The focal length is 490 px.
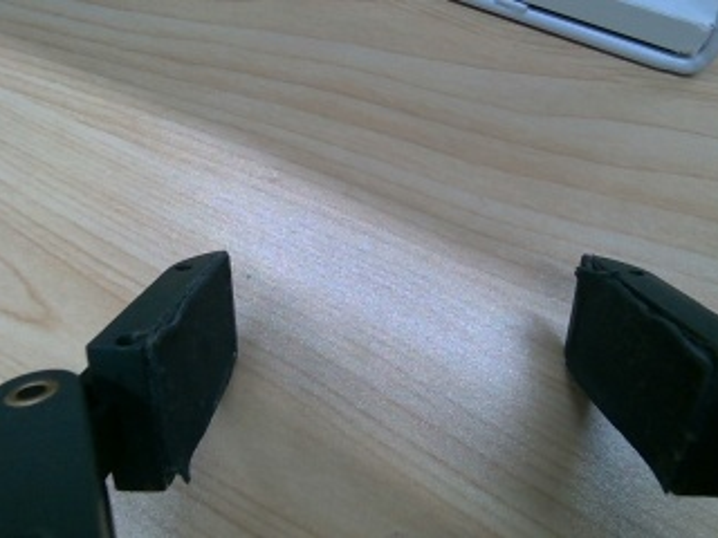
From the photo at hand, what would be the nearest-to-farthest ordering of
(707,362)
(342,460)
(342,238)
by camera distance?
(707,362)
(342,460)
(342,238)

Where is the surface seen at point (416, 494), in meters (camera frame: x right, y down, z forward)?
(0.011, 0.043, 0.092)

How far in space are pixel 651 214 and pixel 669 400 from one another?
0.071m

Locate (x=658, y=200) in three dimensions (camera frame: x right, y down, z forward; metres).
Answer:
(0.077, -0.018, 0.124)

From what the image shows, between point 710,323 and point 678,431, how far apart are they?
0.015 m

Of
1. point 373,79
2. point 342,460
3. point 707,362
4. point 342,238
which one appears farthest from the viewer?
point 373,79

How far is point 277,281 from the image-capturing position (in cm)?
11.3

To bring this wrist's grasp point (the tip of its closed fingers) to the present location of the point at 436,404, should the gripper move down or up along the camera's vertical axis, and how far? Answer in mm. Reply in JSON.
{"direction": "down", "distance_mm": 21}

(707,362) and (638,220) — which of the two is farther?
(638,220)

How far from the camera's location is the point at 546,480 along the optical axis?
0.305ft

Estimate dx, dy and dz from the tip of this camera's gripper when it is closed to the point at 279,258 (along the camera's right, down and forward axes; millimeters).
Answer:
(-28, -9, 3)

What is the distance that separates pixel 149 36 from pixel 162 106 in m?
0.032

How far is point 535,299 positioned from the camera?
0.363ft

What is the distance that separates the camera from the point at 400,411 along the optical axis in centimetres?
9.9

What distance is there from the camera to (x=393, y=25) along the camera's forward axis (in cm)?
15.5

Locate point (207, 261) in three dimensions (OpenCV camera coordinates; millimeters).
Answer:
(-26, -1, 85)

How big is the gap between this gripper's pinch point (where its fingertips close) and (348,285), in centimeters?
1.2

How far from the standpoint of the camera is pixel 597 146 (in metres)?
0.132

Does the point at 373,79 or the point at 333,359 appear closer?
the point at 333,359

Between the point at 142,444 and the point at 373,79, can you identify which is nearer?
the point at 142,444

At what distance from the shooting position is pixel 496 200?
0.124 metres

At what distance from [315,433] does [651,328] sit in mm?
63

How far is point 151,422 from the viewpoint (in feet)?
0.205

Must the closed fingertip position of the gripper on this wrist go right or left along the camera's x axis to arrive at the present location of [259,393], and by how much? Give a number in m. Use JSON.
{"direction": "left", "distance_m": 0.030}

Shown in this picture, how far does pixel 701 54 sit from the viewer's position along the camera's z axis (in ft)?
0.452

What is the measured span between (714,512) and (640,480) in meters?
0.012

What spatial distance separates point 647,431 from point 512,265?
0.051 meters
